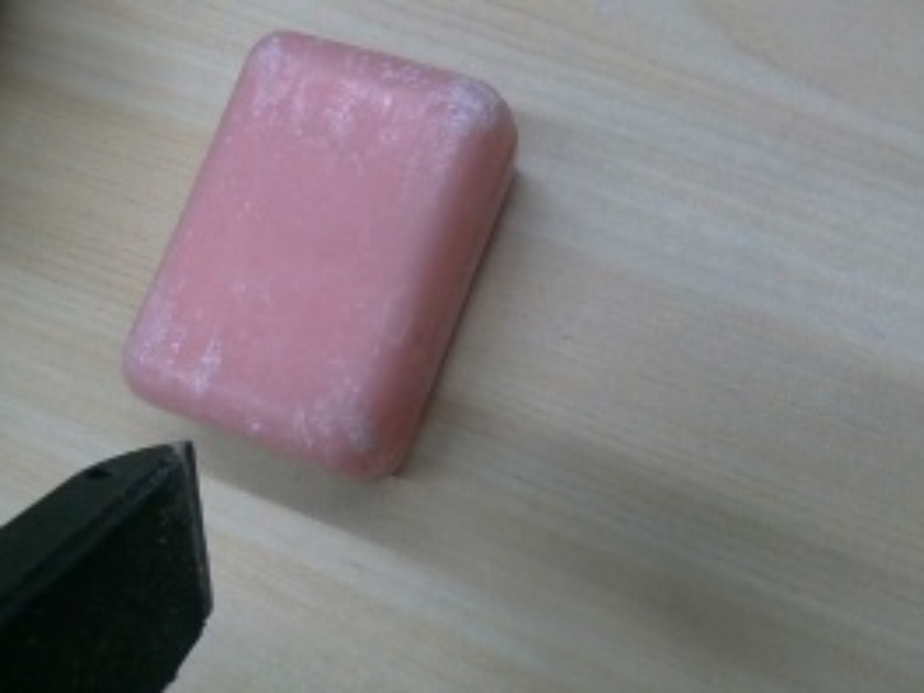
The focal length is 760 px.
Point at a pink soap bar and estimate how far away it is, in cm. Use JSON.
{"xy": [292, 327], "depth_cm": 13.3}
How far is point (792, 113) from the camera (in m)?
0.155
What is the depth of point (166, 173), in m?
0.175
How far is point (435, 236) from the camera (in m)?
0.133
